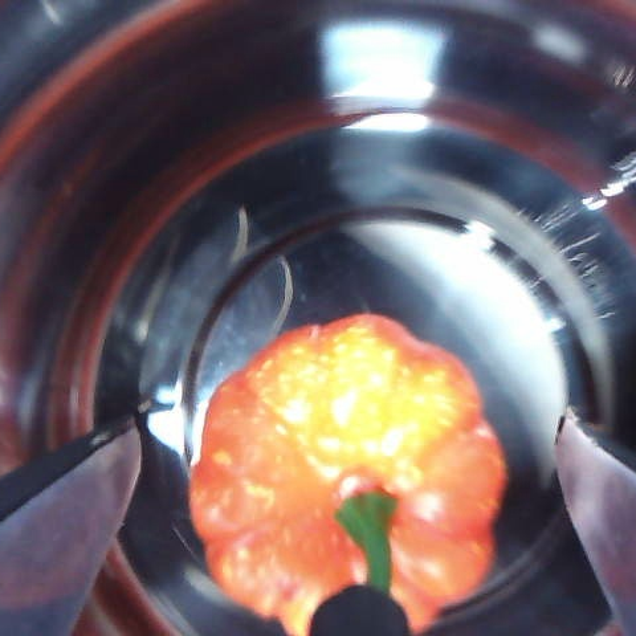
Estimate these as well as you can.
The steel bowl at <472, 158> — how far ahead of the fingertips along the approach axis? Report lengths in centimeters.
about 8.1 centimeters
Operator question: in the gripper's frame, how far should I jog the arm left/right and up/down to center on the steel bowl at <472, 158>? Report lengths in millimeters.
right 39 millimeters, up 50 millimeters
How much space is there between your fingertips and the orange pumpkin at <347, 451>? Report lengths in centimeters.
about 0.4 centimeters
